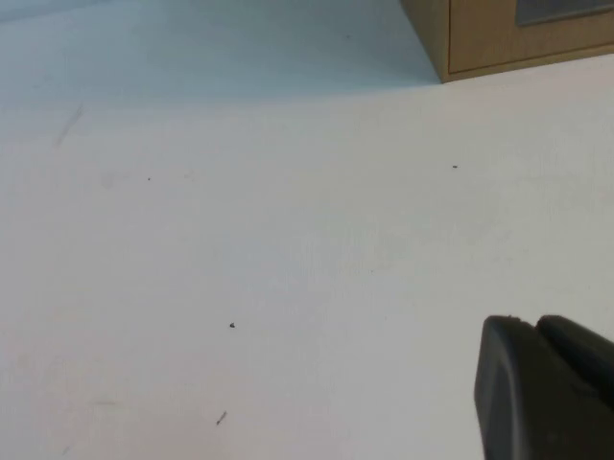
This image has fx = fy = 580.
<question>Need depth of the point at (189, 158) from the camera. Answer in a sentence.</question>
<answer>The z-distance from the camera to the point at (189, 158) is 41.0cm.</answer>
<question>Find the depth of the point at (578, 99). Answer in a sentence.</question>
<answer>The point at (578, 99) lies at roughly 39.7cm from the camera.</answer>
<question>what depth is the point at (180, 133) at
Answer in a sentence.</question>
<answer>The distance from the camera to the point at (180, 133) is 43.6cm.</answer>
